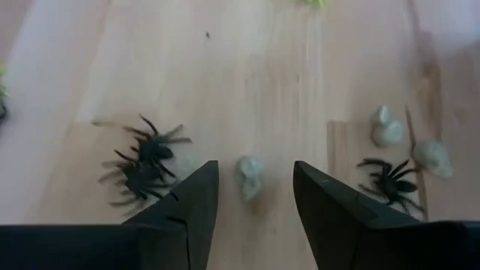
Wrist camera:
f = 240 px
fingertip distance (the black spider at pixel column 391, row 184) (mm)	62
